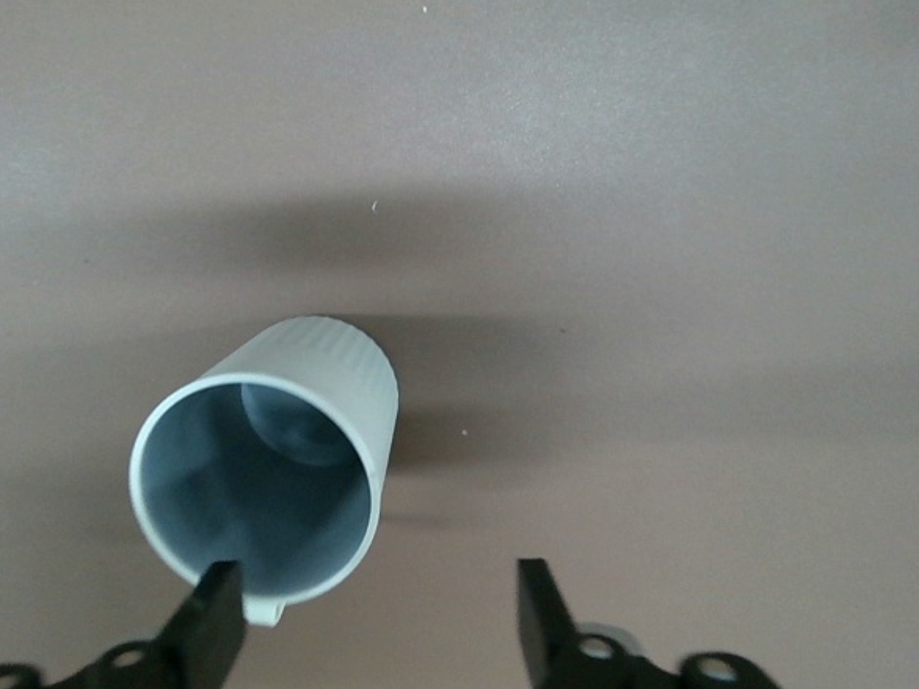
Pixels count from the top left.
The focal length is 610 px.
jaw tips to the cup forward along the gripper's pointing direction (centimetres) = 11.6
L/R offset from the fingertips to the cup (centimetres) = 6.3 left
